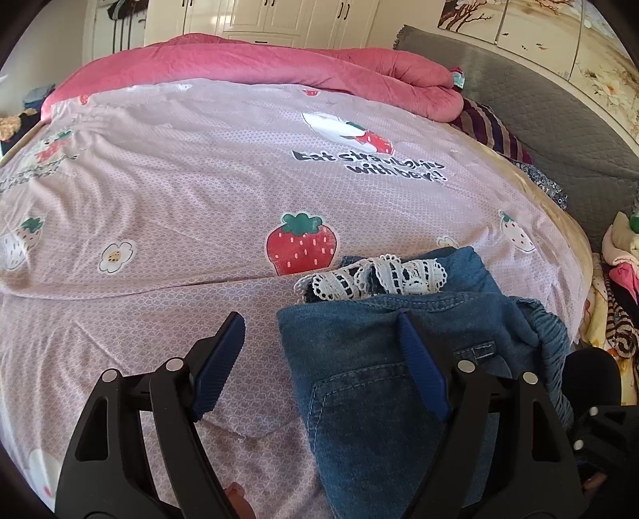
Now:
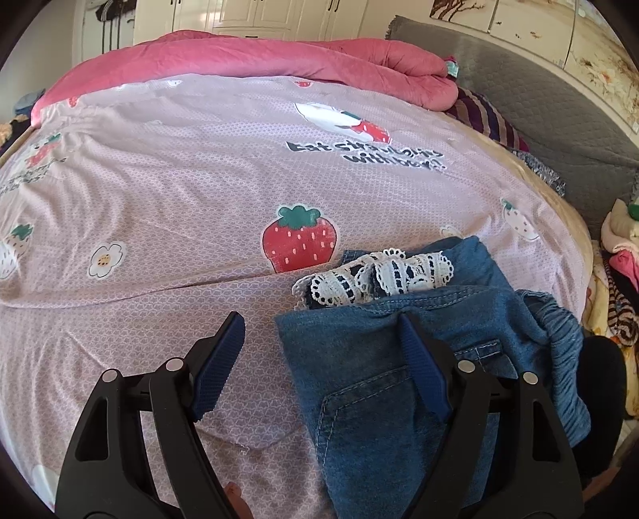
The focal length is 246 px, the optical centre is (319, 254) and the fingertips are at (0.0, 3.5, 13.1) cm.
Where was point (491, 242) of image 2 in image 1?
[487, 253]
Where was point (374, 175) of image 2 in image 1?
[376, 186]
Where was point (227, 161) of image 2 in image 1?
[234, 168]
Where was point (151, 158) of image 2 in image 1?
[162, 161]
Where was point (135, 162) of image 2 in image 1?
[146, 164]
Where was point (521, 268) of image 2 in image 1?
[516, 278]
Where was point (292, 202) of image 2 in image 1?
[296, 209]
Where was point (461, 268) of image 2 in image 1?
[454, 276]
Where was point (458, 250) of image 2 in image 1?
[452, 259]
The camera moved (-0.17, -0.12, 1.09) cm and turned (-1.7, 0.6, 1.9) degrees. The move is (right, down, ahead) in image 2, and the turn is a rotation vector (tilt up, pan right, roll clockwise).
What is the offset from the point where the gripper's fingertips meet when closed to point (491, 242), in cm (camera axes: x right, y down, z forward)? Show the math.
In image 1: (487, 253)
Lens distortion: too large to triangulate
Depth by eye ≈ 22.5 cm
Right of the camera ≈ 19.1 cm
Down from the camera ≈ -1.4 cm
From the fingertips = (right, down, depth) - fingertips = (19.1, -1.4, 22.5) - (0.0, 3.5, 13.1) = (19.1, -4.9, 9.4) cm
Between the fingers? no
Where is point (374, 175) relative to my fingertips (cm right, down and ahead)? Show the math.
In image 1: (376, 186)
Lens distortion: small
Without the rotation = (376, 186) rotated by (1.7, -0.6, -1.9) degrees = (371, 176)
Parallax in x = 371 - 374 = -3 px, too small to triangulate
Depth by eye ≈ 25.9 cm
Right of the camera ≈ 6.2 cm
Down from the camera ≈ -8.8 cm
From the fingertips = (right, down, depth) - fingertips = (6.2, -8.8, 25.9) - (0.0, 3.5, 13.1) = (6.2, -12.3, 12.8) cm
Between the fingers? no
